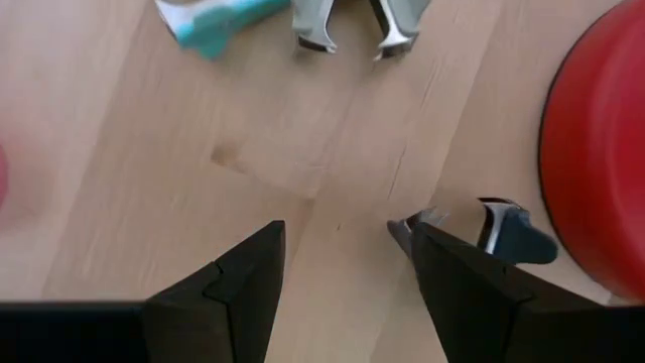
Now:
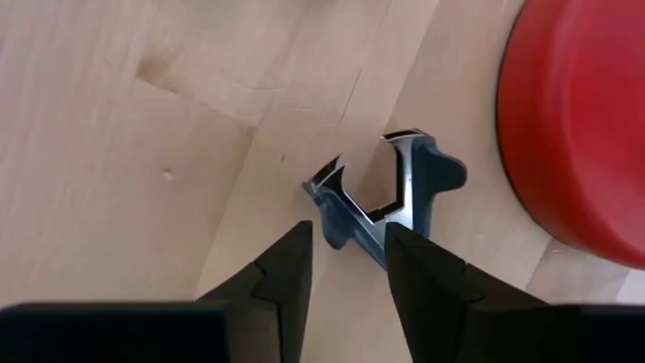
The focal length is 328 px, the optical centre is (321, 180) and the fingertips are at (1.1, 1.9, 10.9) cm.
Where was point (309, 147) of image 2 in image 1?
[362, 217]
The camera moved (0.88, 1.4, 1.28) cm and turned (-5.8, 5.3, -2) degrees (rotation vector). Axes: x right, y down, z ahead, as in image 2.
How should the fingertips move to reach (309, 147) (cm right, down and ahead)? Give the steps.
Same point in image 1: (362, 217)
Lens distortion: small
Without the rotation = (362, 217) rotated by (5.8, -5.3, 2) degrees = (331, 184)
Parallax in y = 184 − 147 = 37 px
Pixels from centre = 184 − 180 = 4 px
Depth = (focal length × move down − pixels from centre × move ahead) ÷ parallax = (328 × 1.4 − 4 × 1.28) ÷ 37 = (459.2 − 5.12) ÷ 37 = 454.08 ÷ 37 = 12.3 cm
Right of the camera = (x − centre x) × depth ÷ focal length = (309 − 321) × 12.3 ÷ 328 = -0.5 cm
Down from the camera = (y − centre y) × depth ÷ focal length = (147 − 180) × 12.3 ÷ 328 = -1.2 cm
Offset = (right, down, depth) − fingertips = (-0.5, -1.2, 12.3) − (1.1, 1.9, 10.9) = (-1.6, -3.1, 1.4) cm
Is that point where the fingertips would close? no
